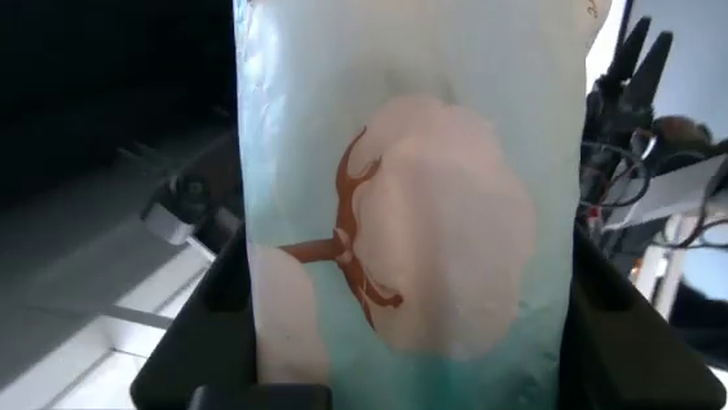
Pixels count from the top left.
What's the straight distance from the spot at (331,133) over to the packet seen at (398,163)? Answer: The spot at (331,133) and the packet seen at (398,163) sit about 0.5 inches from each other.
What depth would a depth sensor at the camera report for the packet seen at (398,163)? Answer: The camera sees the packet seen at (398,163) at a depth of 2.9 inches.
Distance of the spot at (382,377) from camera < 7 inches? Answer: yes
